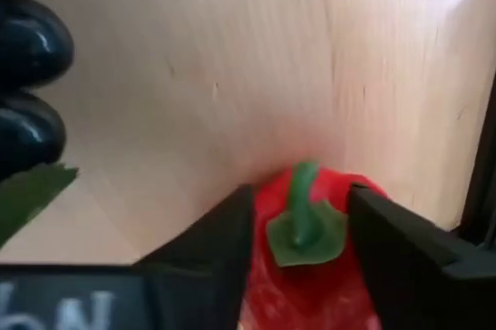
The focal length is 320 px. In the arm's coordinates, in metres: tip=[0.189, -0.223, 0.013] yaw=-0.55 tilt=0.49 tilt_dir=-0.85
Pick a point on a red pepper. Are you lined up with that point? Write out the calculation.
Red pepper: at (306, 242)
Going straight down, the gripper lands at: (299, 205)
Error right in the picture ~ -0.006 m, ignoring height (the point only appears right of the landing spot because of the viewpoint)
Error up in the picture ~ -0.002 m
Picture right, in the arm's axes = (cos(yaw), sin(yaw)) = (cos(-0.55), sin(-0.55)) = (0.853, -0.523)
Picture up, in the arm's axes = (-sin(yaw), cos(yaw)) = (0.523, 0.853)
Move = error right * picture right + error up * picture up = -0.006 * (0.853, -0.523) + (-0.002) * (0.523, 0.853) = (-0.006, 0.001) m
Target = tip + move = (0.189, -0.223) + (-0.006, 0.001) = (0.183, -0.222) m
Length of the move = sqrt((-0.006)**2 + 0.001**2) = 0.006 m
Lined up (within 0.02 m)? 0.006 < 0.02, so yes
